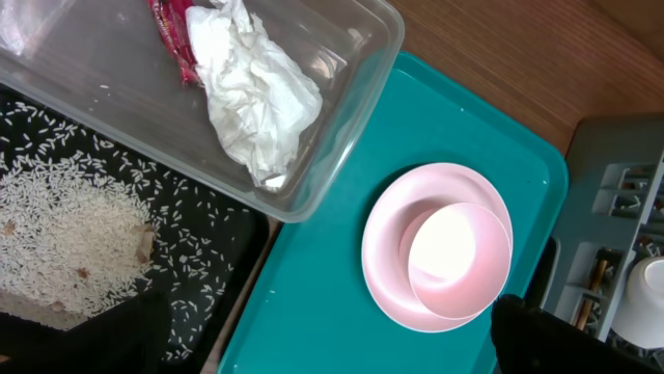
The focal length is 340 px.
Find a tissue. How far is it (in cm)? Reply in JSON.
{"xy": [264, 97], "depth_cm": 30.1}
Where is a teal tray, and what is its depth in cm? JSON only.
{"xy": [314, 327], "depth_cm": 35.9}
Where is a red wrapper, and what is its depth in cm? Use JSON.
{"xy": [176, 29], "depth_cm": 27.4}
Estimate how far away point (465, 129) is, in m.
0.394
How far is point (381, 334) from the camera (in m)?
0.378
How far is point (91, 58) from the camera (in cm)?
29.5
